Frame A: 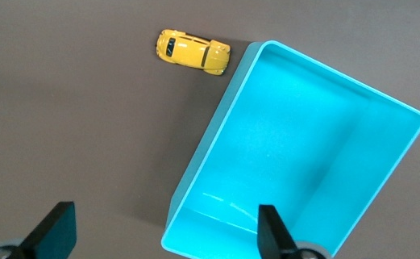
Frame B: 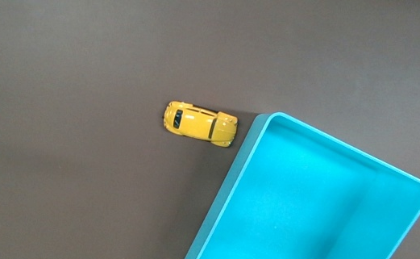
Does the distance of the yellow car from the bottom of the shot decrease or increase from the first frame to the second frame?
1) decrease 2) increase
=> 1
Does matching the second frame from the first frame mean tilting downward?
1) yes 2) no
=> 2
